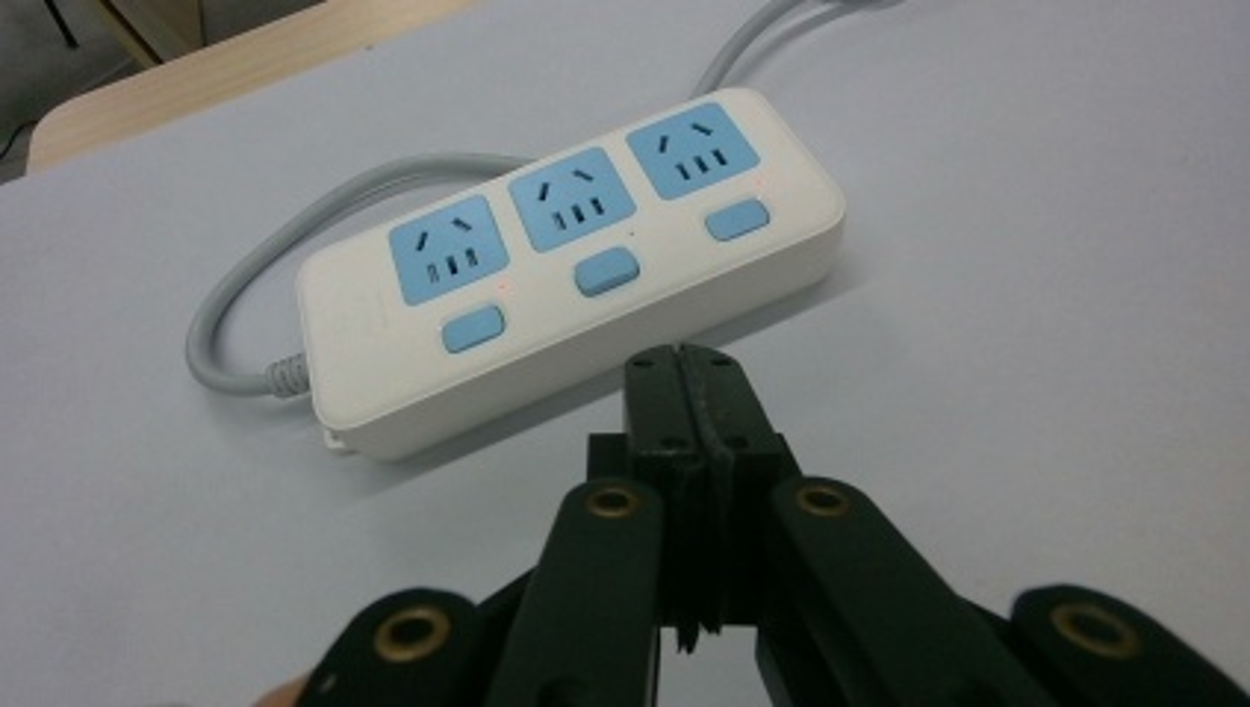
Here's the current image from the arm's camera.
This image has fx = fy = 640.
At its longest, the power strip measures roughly 6.5 inches.
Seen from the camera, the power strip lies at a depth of 7.5 inches.
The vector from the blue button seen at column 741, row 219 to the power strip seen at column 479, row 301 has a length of 3.2 inches.
